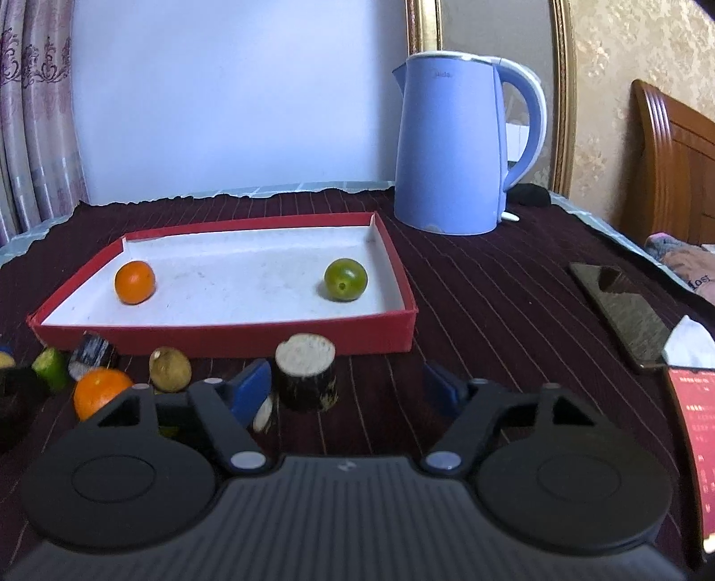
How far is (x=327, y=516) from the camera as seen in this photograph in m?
0.043

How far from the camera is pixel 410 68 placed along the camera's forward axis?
0.347m

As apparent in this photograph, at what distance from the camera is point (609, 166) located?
0.647 m

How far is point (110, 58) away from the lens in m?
0.727

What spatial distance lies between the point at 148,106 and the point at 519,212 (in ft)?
3.509

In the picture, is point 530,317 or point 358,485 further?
point 530,317

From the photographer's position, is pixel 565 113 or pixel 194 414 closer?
pixel 194 414

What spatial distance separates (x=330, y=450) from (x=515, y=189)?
0.517m

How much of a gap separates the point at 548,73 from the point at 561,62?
49mm

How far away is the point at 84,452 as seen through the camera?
0.152ft

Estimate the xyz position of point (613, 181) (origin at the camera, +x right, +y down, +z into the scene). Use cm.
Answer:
(73.7, -27.9, 66.3)

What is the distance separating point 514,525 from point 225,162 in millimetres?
1008

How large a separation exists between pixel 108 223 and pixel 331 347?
592 millimetres

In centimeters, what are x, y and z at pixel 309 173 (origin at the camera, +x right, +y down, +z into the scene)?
(-9.9, -30.0, 87.6)

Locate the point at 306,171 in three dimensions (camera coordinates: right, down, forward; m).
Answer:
(-0.108, -0.305, 0.875)

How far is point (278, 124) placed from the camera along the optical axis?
81.8 cm

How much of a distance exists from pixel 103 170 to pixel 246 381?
128.0 centimetres

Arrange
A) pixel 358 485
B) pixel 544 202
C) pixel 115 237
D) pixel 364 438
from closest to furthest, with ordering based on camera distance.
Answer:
1. pixel 358 485
2. pixel 364 438
3. pixel 115 237
4. pixel 544 202

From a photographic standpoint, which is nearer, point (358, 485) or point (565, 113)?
point (358, 485)

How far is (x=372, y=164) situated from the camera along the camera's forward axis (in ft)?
2.758

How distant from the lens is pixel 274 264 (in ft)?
1.075

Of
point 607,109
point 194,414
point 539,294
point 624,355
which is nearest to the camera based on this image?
point 194,414

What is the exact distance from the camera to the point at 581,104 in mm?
595
